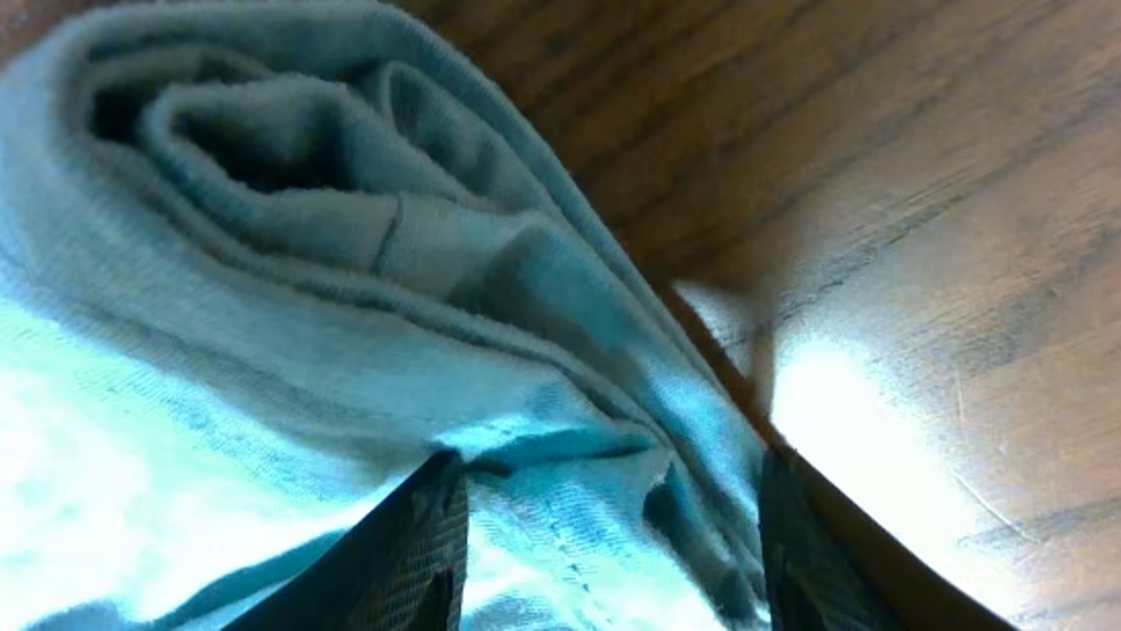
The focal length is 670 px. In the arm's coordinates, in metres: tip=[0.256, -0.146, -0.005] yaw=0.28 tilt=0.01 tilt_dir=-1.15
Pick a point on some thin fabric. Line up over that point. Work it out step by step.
Thin fabric: pixel (302, 289)
Going straight down, the gripper lands at: (607, 503)
Offset right in the image ≈ -0.033 m
Offset up in the image ≈ 0.039 m
Image right, in the arm's axes = (cos(yaw), sin(yaw)) = (cos(0.28), sin(0.28)) = (0.961, 0.276)
Image up, in the arm's axes = (-sin(yaw), cos(yaw)) = (-0.276, 0.961)
Move = offset right × image right + offset up × image up = -0.033 × (0.961, 0.276) + 0.039 × (-0.276, 0.961) = (-0.042, 0.028) m
Target = tip + move = (0.256, -0.146) + (-0.042, 0.028) = (0.214, -0.118) m
Distance to move = √((-0.042)² + 0.028²) = 0.050 m
Lined up to begin with (within 0.02 m)? 0.050 ≥ 0.02, so no
